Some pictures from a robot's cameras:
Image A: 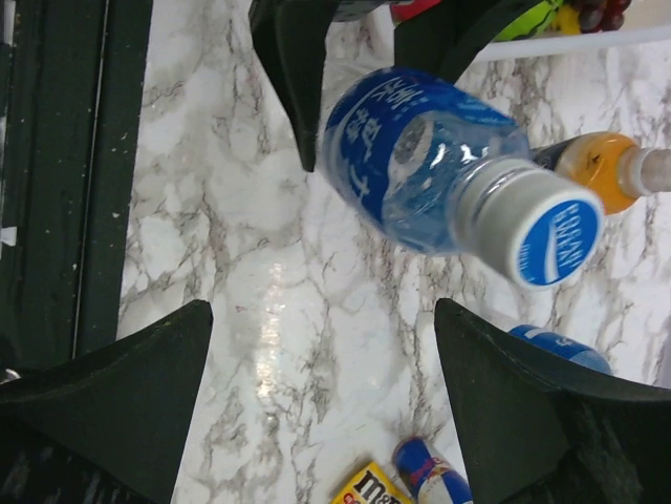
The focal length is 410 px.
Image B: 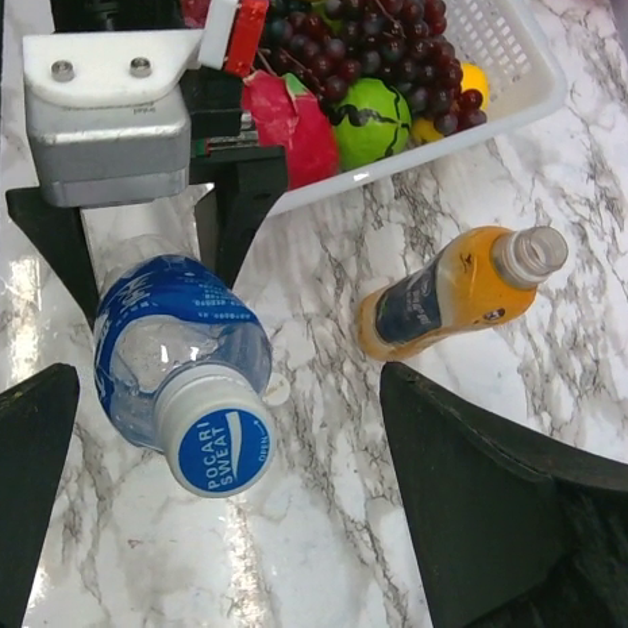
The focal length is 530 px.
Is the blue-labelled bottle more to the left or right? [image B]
Left
